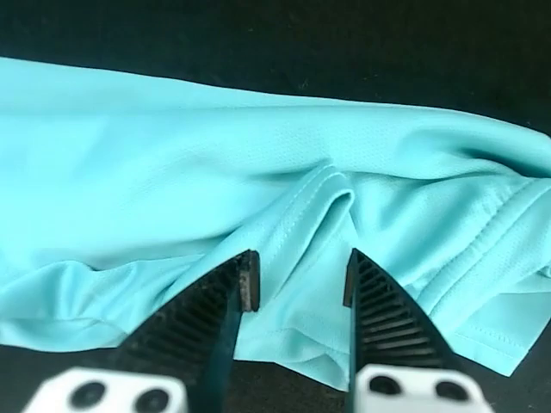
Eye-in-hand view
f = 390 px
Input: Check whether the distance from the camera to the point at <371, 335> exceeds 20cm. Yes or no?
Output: no
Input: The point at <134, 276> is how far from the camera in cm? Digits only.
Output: 16.2
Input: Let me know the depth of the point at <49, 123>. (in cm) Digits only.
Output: 15.3
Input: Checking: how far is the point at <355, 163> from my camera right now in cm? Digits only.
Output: 14.7
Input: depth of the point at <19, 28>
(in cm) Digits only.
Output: 16.4
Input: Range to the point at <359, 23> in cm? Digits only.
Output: 15.6
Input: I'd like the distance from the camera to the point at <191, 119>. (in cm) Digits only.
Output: 14.6
